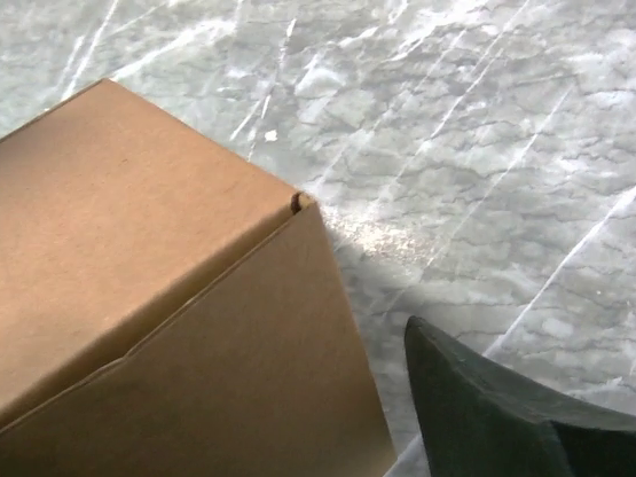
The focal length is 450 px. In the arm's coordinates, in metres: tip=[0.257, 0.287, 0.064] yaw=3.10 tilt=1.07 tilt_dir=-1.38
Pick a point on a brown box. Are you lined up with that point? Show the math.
Brown box: pixel (152, 383)
Going straight down, the gripper lands at: (289, 328)
Error right in the picture ≈ 0.014 m, ignoring height (the point only appears left of the landing spot because of the viewpoint)
Error up in the picture ≈ -0.010 m
Picture right, in the arm's axes = (cos(yaw), sin(yaw)) = (cos(3.10), sin(3.10)) = (-0.999, 0.042)
Picture up, in the arm's axes = (-sin(yaw), cos(yaw)) = (-0.042, -0.999)
Move = error right * picture right + error up * picture up = 0.014 * (-0.999, 0.042) + (-0.010) * (-0.042, -0.999) = (-0.014, 0.011) m
Goal = tip + move = (0.257, 0.287) + (-0.014, 0.011) = (0.243, 0.298) m
Length of the move = sqrt((-0.014)^2 + 0.011^2) = 0.018 m
Lined up (within 0.02 m)? 0.018 < 0.02, so yes
